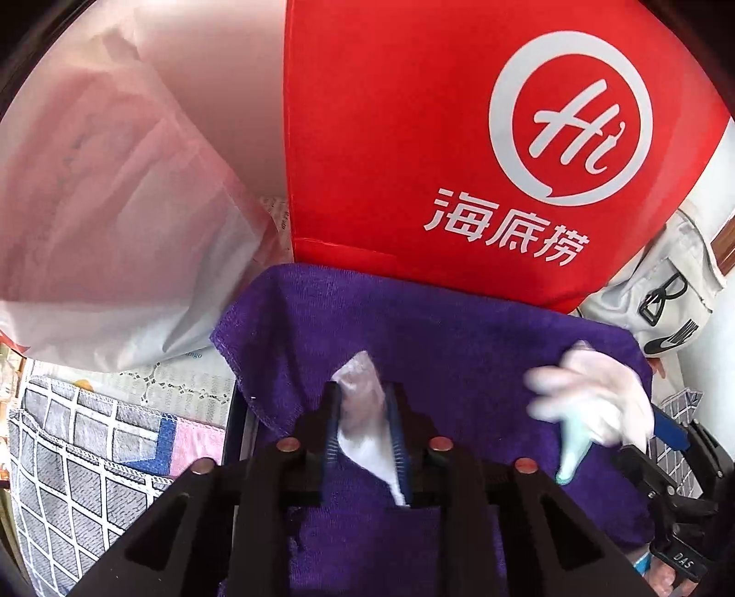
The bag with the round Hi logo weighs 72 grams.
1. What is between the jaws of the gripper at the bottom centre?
A small, crumpled white piece of thin material is between the jaws.
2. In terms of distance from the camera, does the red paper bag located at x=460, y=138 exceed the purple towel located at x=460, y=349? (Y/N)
N
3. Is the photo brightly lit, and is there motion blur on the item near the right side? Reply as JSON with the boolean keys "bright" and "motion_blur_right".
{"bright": true, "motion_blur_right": true}
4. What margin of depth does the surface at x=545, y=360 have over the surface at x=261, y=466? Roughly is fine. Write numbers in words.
twelve centimetres
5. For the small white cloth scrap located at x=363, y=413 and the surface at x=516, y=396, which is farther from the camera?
the surface at x=516, y=396
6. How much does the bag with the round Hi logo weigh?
It weighs 72 grams.
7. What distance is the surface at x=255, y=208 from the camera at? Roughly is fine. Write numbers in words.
fourteen centimetres
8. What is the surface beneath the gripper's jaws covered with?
It is covered with a purple cloth that looks like a towel.
